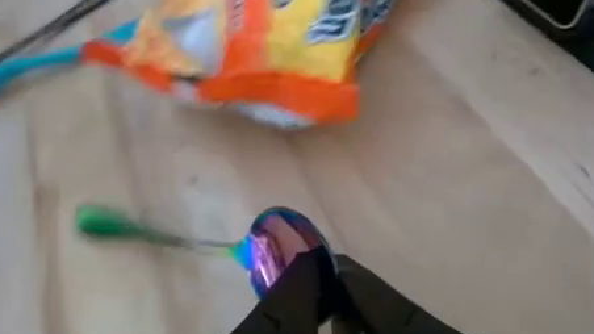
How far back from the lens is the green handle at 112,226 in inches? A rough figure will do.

6 inches.

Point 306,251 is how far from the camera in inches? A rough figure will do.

4 inches.

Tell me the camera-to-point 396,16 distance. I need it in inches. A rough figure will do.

7 inches.

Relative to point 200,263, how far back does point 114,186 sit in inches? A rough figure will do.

1 inch.

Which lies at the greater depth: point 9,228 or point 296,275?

Point 9,228.

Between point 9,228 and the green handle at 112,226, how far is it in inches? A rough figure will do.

2 inches.

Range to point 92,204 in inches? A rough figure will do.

6 inches.

